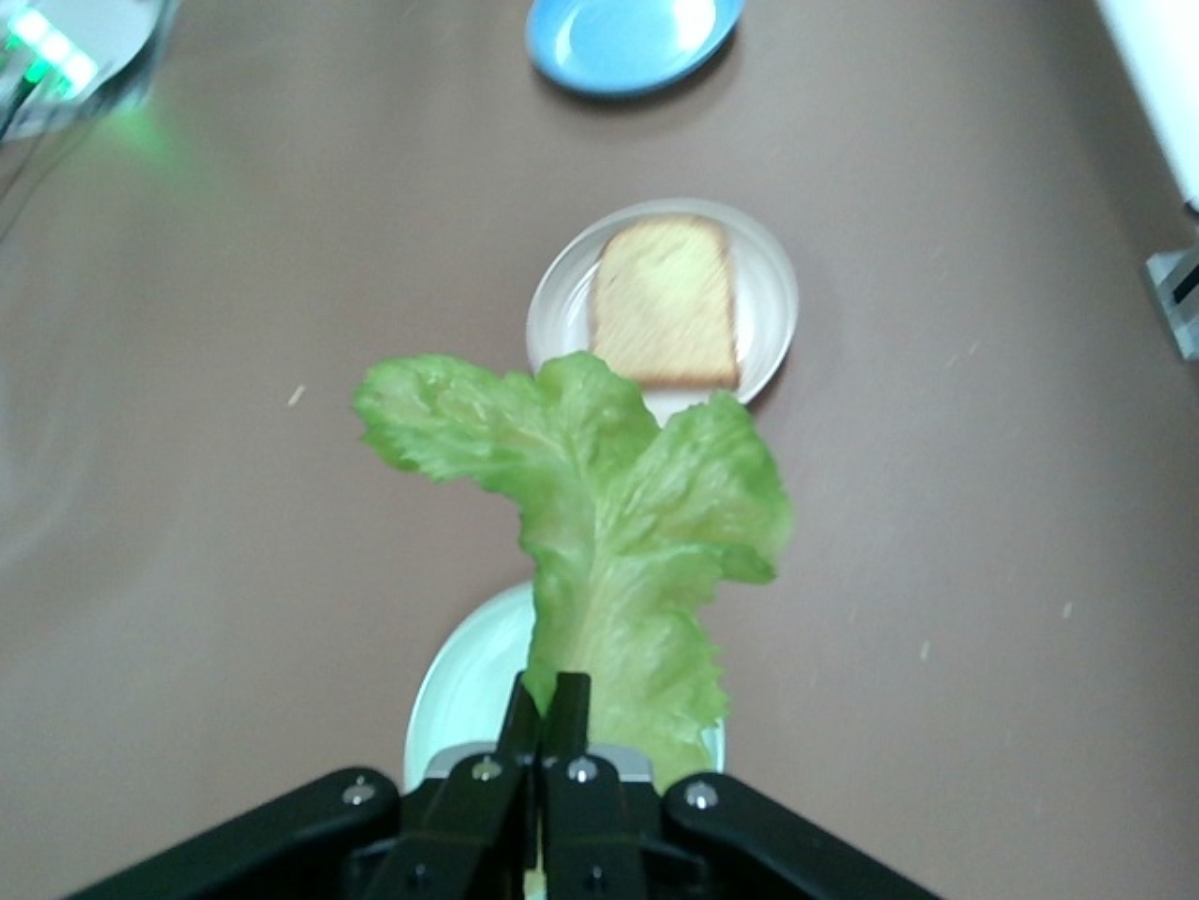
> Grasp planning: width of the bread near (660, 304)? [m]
0.109
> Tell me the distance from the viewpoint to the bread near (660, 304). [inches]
21.4
